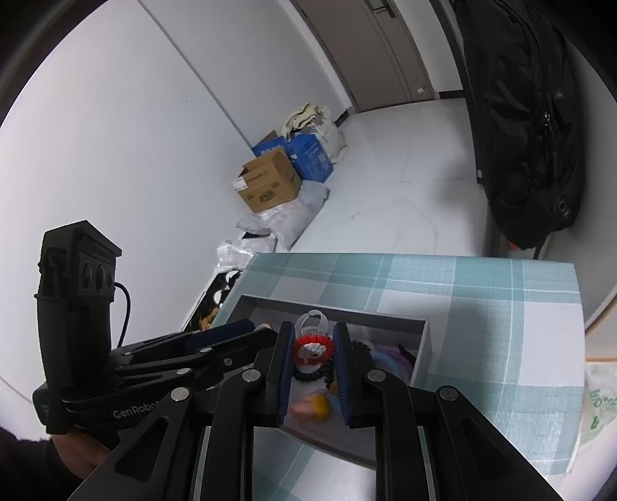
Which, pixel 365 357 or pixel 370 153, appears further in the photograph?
pixel 370 153

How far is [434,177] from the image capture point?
3.096 ft

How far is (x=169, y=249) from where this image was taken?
3.036 ft

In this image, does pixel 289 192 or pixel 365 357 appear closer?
pixel 365 357

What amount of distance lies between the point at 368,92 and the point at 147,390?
99.84 inches

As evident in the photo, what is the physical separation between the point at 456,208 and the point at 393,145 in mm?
738

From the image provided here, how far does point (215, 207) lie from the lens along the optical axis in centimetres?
109.0

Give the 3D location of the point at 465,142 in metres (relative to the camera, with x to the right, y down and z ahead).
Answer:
(0.840, -0.694, 0.992)

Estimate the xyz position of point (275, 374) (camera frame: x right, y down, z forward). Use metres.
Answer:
(-0.014, 0.038, 0.078)

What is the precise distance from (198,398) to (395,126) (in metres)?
1.881

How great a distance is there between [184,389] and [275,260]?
0.961 feet

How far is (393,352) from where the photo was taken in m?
0.173

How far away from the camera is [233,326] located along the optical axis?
0.588 ft

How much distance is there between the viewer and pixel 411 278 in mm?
228

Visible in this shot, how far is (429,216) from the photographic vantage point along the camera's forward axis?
2.695ft

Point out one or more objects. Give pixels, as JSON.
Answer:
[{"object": "dark bead bracelet", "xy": [324, 372]}]

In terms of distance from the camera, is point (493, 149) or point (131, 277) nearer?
point (493, 149)

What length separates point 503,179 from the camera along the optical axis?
0.251 m
